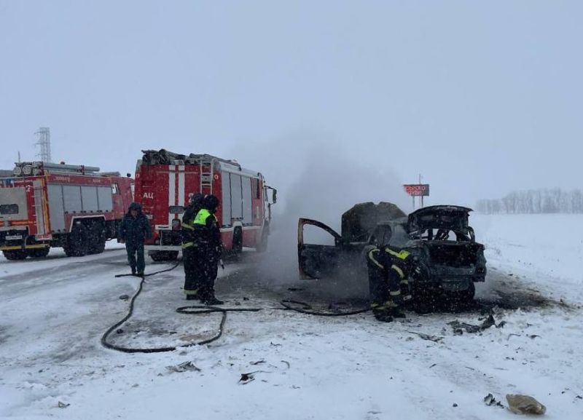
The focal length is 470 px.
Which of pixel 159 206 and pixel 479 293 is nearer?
pixel 479 293

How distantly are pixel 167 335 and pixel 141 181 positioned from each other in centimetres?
777

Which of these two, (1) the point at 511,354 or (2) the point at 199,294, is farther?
(2) the point at 199,294

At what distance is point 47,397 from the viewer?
4062 mm

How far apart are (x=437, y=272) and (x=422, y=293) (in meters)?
0.74

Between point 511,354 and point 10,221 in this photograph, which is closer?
point 511,354

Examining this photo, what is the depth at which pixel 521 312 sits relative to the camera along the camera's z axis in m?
7.13

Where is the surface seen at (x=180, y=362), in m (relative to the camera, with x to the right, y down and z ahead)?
(-1.14, 1.56, 4.86)

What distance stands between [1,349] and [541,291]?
960 centimetres

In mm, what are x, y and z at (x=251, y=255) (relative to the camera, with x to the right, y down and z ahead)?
(-1392, 1555, 16297)

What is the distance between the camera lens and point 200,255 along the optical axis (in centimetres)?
798

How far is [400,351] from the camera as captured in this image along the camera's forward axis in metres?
5.38

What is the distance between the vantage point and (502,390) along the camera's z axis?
437cm

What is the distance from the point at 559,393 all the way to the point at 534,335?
5.77 ft

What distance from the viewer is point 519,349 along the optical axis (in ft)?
18.1

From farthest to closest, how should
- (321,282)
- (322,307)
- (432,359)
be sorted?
(321,282), (322,307), (432,359)

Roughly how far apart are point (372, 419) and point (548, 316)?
4583 millimetres

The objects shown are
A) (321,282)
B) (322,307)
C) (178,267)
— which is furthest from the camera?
(178,267)

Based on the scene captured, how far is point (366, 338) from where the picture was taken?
230 inches

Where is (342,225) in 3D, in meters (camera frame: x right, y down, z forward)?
(1.28, 0.38, 11.83)

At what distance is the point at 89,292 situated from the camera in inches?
352

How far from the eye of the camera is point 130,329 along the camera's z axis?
624cm

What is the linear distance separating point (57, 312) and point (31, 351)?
2.02m
